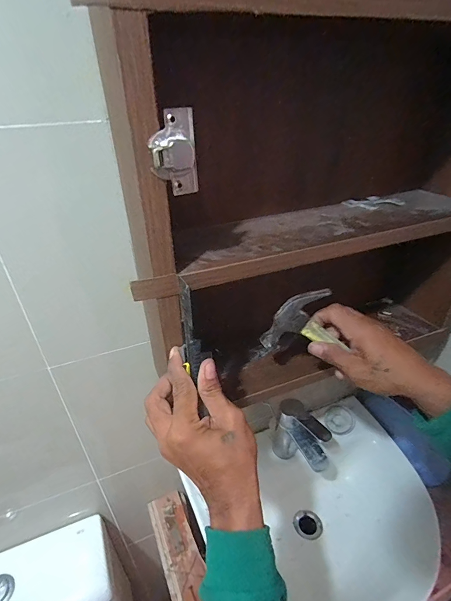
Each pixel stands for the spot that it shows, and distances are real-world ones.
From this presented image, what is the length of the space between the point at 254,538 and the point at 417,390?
0.750 ft

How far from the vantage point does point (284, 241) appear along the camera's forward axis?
15.66 inches

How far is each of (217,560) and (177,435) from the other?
115 millimetres

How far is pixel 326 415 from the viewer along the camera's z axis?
0.789 metres

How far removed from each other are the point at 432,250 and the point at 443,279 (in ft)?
0.189

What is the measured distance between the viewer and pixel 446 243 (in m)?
0.536

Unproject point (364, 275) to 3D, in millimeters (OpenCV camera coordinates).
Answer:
(267, -47, 652)

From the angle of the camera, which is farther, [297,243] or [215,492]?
[297,243]

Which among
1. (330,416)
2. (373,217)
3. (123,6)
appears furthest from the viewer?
(330,416)

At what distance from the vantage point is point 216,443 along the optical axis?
11.83 inches

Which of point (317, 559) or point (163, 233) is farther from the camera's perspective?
point (317, 559)

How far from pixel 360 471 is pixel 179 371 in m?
0.616

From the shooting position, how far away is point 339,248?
0.395m

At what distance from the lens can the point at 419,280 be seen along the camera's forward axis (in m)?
0.600

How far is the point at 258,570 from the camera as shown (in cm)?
27.7

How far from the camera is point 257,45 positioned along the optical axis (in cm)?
43.2

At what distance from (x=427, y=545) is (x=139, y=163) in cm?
78.9

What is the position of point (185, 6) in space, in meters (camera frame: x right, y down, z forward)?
(-0.027, -0.196, 0.238)

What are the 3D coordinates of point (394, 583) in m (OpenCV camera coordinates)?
(0.306, 0.515, 0.572)

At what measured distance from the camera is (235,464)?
29.9cm

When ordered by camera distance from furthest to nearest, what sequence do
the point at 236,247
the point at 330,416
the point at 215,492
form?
1. the point at 330,416
2. the point at 236,247
3. the point at 215,492

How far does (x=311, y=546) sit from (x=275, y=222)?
66.0cm
